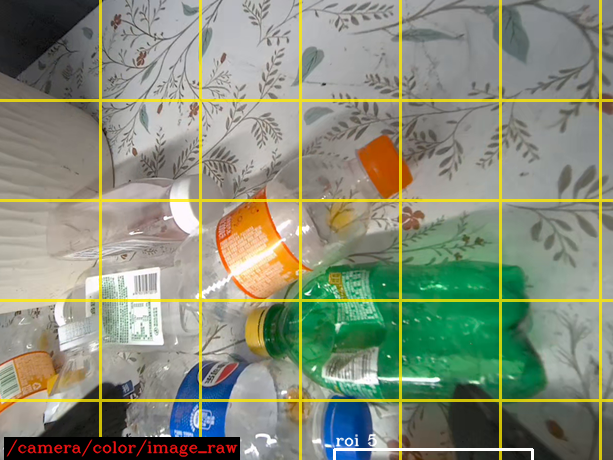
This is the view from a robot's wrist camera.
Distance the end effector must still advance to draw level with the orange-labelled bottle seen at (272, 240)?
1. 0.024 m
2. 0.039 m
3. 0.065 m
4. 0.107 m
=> 4.
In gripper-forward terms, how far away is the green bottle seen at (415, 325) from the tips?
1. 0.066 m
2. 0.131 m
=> 1.
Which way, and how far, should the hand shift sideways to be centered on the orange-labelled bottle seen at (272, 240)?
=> Left: 0.012 m.
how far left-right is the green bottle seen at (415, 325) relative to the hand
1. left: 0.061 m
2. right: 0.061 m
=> 2.
